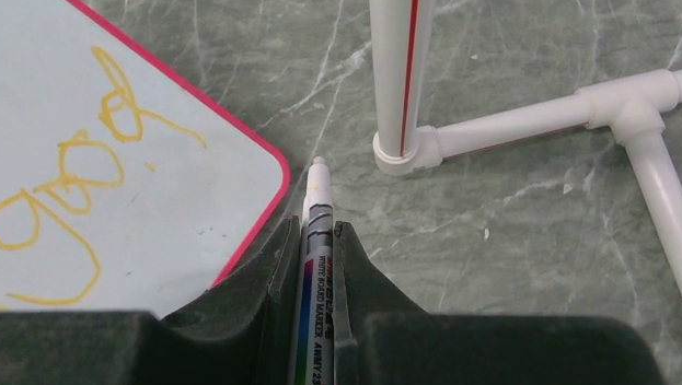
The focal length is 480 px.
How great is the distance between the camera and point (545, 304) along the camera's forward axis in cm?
36.0

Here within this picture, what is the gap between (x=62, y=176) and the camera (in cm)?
31.6

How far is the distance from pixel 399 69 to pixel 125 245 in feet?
0.776

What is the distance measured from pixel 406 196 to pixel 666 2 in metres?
0.283

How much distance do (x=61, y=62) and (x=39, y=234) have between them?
116 millimetres

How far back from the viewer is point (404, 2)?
0.516ft

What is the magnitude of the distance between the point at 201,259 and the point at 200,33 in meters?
0.220

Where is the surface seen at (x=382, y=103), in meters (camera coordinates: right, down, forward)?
(0.022, -0.048, 0.256)

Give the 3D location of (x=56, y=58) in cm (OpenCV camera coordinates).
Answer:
(-18.9, -8.9, 30.7)

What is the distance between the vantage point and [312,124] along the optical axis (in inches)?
16.12

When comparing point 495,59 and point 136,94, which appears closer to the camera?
point 136,94

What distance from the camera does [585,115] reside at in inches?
14.28

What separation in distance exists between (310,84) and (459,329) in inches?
15.73

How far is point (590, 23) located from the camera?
1.330ft

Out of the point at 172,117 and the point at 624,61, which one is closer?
the point at 172,117

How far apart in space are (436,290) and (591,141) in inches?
6.88

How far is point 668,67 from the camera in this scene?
1.281 ft

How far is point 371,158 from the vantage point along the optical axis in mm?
398

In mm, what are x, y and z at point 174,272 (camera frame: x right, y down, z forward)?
(-122, 58, 347)

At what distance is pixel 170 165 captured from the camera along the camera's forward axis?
338 mm

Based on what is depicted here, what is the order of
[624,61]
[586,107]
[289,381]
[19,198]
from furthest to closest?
[624,61] > [586,107] > [19,198] > [289,381]

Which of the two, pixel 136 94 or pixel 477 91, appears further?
pixel 477 91

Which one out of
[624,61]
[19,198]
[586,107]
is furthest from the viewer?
[624,61]
